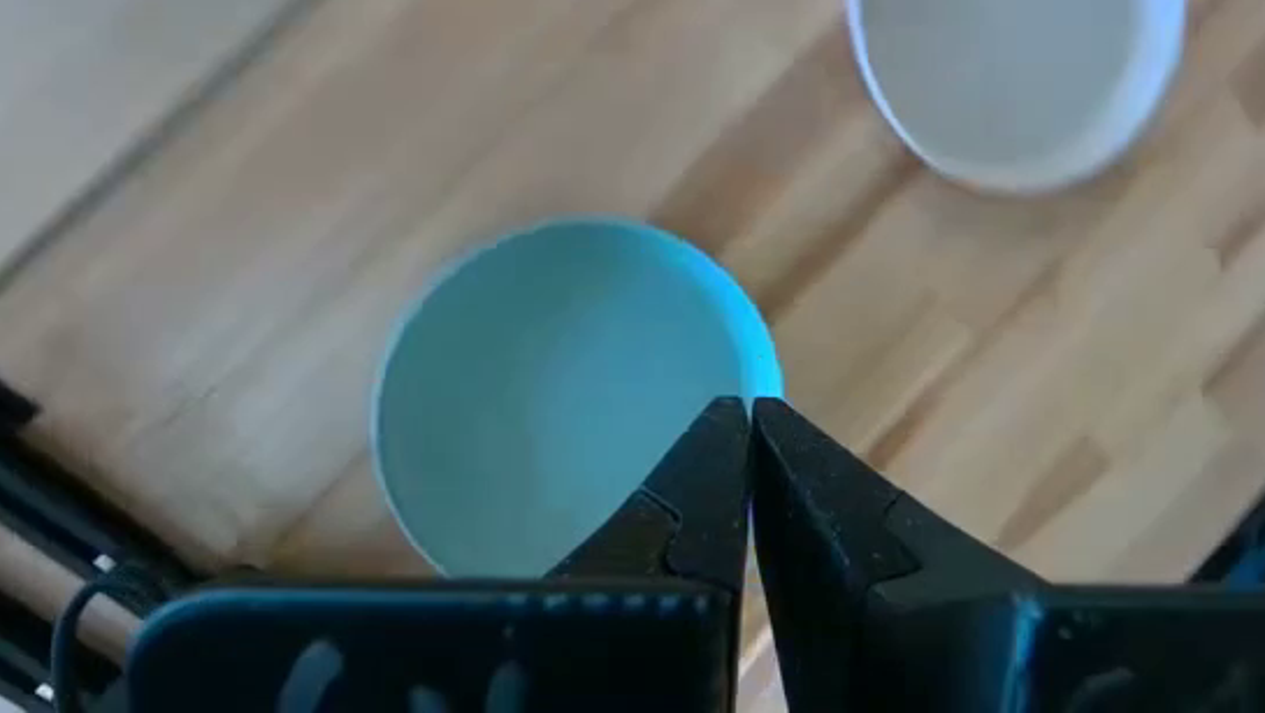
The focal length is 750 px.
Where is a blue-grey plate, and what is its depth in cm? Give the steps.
Location: (548, 393)
Opposite edges: (390, 500), (712, 259)
Apparent size = √((712 - 390)² + (500 - 259)²) = 402 px
Physical size ≈ 17.8 cm
Distance = focal length × physical size / apparent size = 750 × 17.8 / 402 = 33.2 cm
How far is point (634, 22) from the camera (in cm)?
34.2
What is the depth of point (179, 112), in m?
0.304
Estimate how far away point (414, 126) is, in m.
0.326
